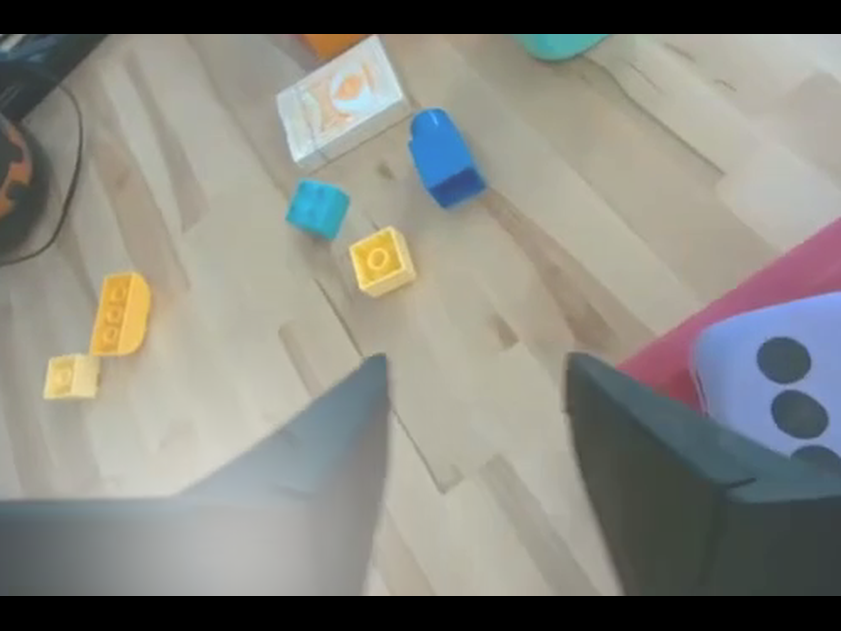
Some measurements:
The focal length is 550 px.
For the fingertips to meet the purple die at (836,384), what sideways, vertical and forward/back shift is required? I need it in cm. 12.6 centimeters right, then 4.0 centimeters down, then 6.8 centimeters forward
